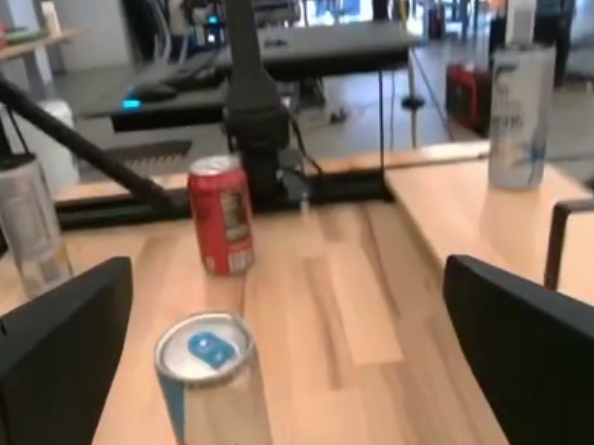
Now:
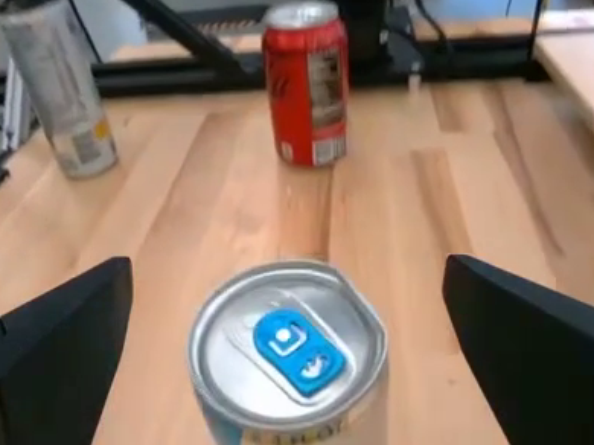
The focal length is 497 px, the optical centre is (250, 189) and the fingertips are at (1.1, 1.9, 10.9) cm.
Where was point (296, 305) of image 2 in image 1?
[209, 332]
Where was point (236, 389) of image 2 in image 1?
[179, 367]
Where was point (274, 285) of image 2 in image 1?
[199, 323]
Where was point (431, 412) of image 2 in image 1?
[313, 431]
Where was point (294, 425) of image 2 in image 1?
[209, 378]
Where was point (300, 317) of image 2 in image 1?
[211, 335]
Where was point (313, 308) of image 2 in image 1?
[218, 332]
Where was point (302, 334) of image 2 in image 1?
[212, 342]
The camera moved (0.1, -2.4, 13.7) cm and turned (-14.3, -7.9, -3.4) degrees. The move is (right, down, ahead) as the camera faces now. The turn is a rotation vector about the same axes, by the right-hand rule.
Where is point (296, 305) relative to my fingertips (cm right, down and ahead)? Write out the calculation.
Same point in image 1: (209, 332)
Lens distortion: small
Corrected for the turn = (209, 332) rotated by (14.3, 7.9, 3.4) degrees = (274, 203)
Disparity in y = 203 - 305 = -102 px
Pixels from centre = 203 - 189 = 14 px
Depth = (focal length · move down - pixels from centre · move ahead) / disparity = (497 · (-2.4) - 14 · 13.7) / (-102) = (-1192.8 - 191.8) / (-102) = -1384.6 / (-102) = 13.6 cm
Right of the camera = (x - centre x) · depth / focal length = (296 - 250) · 13.6 / 497 = 1.3 cm
Down from the camera = (y - centre y) · depth / focal length = (305 - 189) · 13.6 / 497 = 3.2 cm
From the fingertips = (right, down, depth) - fingertips = (1.3, 3.2, 13.6) - (1.1, 1.9, 10.9) = (0.2, 1.3, 2.7) cm
Between the fingers? no
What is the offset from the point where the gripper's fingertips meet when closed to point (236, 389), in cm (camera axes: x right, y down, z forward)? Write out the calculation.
Same point in image 1: (179, 367)
Lens distortion: small
Corrected for the turn = (179, 367) rotated by (14.3, 7.9, 3.4) degrees = (244, 233)
Disparity in y = 233 - 389 = -156 px
Pixels from centre = 233 - 189 = 44 px
Depth = (focal length · move down - pixels from centre · move ahead) / disparity = (497 · (-2.4) - 44 · 13.7) / (-156) = (-1192.8 - 602.8) / (-156) = -1795.6 / (-156) = 11.5 cm
Right of the camera = (x - centre x) · depth / focal length = (236 - 250) · 11.5 / 497 = -0.3 cm
Down from the camera = (y - centre y) · depth / focal length = (389 - 189) · 11.5 / 497 = 4.6 cm
From the fingertips = (right, down, depth) - fingertips = (-0.3, 4.6, 11.5) - (1.1, 1.9, 10.9) = (-1.4, 2.7, 0.6) cm
Between the fingers? no
